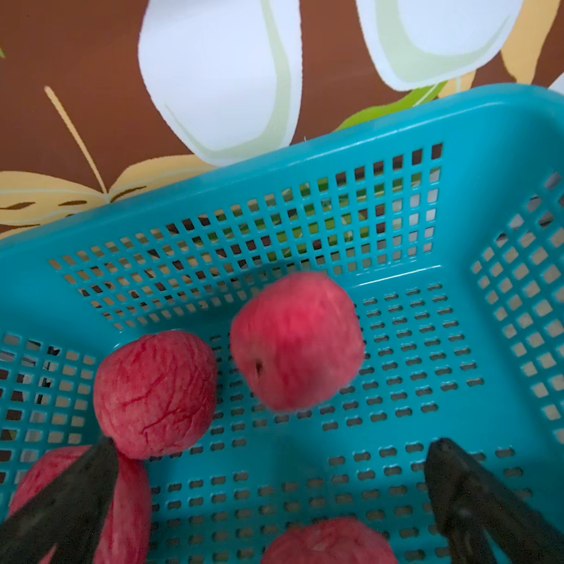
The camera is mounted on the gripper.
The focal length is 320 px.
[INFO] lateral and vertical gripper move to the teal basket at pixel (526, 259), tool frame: 13.1 centimetres right / 2.2 centimetres up
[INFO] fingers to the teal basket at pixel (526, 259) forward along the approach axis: 8.9 centimetres
